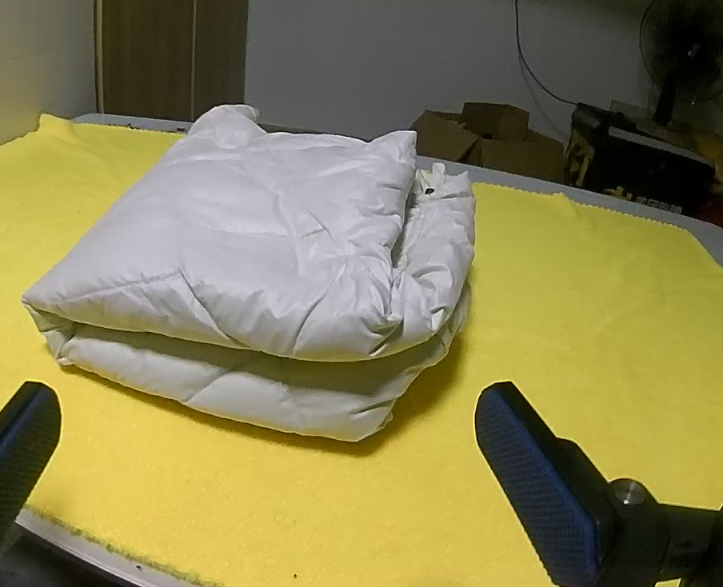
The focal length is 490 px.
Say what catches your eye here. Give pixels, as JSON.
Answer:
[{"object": "fan", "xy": [689, 53]}]

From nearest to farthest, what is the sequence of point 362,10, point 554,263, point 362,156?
point 362,156 < point 554,263 < point 362,10

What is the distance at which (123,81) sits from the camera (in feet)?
3.672

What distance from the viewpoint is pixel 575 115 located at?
1.734 m

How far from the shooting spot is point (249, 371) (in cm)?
32.5

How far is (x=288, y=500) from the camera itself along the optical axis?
0.996 feet

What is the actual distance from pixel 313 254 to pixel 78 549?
9.87 inches

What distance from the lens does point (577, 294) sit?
576mm

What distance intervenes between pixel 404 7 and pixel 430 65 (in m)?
0.257

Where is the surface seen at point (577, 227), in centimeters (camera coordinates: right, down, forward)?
(35.5, -9.7, 74.3)

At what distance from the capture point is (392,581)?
265mm

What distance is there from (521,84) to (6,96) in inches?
70.11

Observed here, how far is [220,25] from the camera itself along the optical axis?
1.580m

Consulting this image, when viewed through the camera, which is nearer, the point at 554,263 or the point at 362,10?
the point at 554,263

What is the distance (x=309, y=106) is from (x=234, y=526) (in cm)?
197.1

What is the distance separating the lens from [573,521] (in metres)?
0.076

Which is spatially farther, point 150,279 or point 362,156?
point 362,156

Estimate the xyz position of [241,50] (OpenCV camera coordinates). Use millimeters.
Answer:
(-484, -1031, 1860)
